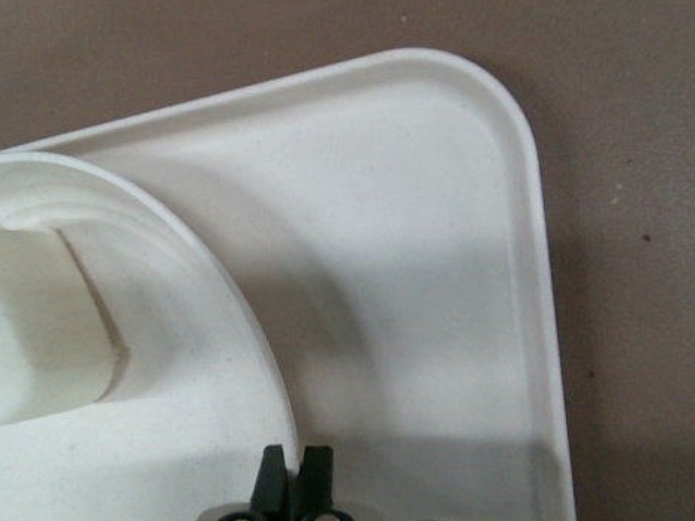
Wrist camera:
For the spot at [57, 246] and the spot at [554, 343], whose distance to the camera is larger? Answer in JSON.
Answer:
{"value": "spot at [57, 246]"}
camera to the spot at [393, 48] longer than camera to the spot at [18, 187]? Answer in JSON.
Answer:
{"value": false}
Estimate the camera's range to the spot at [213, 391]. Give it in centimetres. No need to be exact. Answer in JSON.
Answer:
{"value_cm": 18}
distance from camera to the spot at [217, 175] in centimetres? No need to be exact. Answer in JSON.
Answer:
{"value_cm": 18}
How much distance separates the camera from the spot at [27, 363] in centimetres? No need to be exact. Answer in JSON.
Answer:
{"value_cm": 16}
